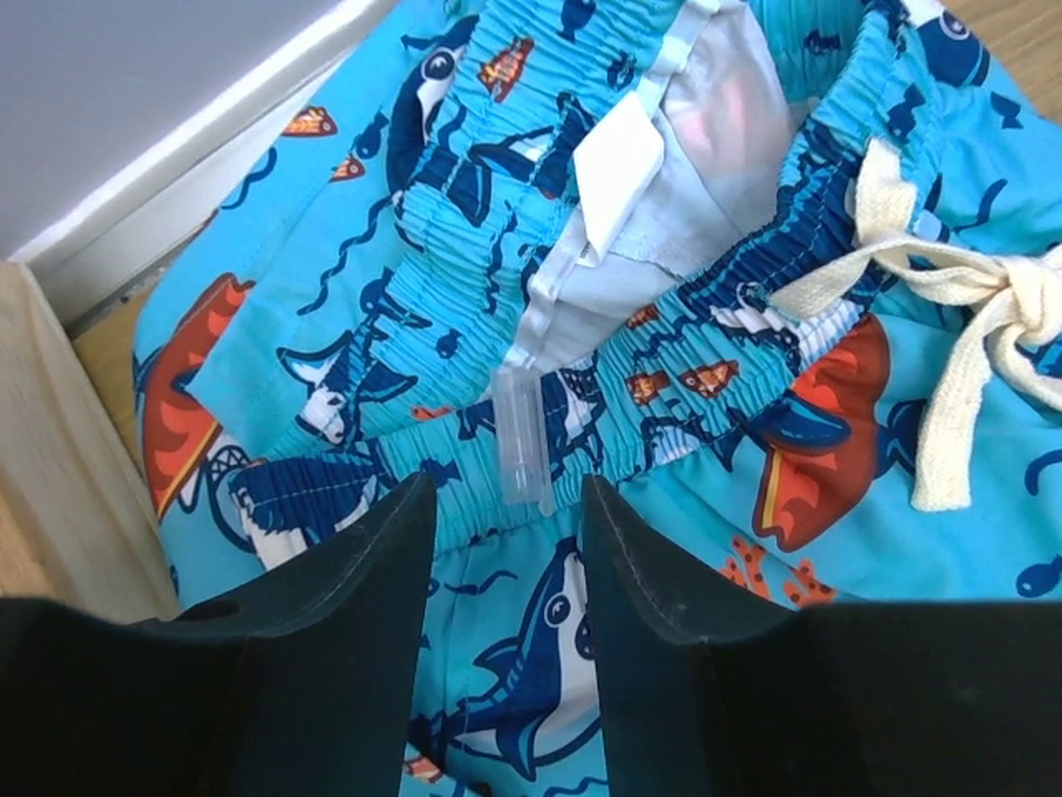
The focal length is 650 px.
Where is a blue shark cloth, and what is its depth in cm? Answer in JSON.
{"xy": [316, 364], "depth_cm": 21.5}
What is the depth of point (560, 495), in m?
0.19
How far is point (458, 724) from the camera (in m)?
0.19
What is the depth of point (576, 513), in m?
0.20
